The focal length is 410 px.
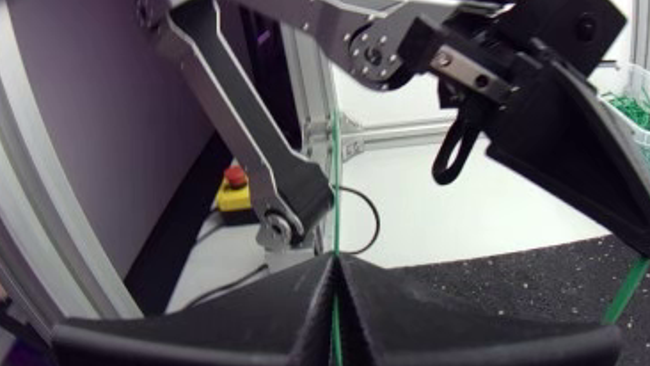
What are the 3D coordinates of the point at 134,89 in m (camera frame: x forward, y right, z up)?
(1.700, -0.894, 0.421)

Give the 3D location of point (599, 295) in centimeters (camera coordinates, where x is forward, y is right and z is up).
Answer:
(39.0, 32.6, -14.2)

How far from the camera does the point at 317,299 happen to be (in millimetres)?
75

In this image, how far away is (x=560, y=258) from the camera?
0.456 m

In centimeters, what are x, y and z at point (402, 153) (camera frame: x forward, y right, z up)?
(78.1, 15.1, 5.7)

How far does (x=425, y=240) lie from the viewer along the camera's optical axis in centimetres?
55.9

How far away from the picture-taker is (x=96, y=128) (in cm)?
145.1

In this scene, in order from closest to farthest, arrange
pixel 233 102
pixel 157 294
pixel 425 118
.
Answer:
pixel 233 102 → pixel 425 118 → pixel 157 294

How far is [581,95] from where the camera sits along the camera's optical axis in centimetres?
12.7

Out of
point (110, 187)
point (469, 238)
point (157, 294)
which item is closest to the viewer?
point (469, 238)

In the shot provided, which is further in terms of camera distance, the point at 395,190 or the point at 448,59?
the point at 395,190

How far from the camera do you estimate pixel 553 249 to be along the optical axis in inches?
18.62

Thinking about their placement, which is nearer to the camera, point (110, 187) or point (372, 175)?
point (372, 175)

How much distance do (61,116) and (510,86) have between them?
153.0 centimetres

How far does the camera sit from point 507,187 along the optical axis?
627mm

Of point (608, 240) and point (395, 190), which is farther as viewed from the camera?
point (395, 190)

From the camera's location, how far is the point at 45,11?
1.103 meters

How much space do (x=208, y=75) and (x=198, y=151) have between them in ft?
6.690

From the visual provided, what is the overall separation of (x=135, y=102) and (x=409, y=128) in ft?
4.683

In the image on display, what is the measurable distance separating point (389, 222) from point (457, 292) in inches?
7.08

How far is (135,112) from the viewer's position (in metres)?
1.714

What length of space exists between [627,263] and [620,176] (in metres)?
0.431

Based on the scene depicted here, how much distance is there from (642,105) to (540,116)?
1.985 feet
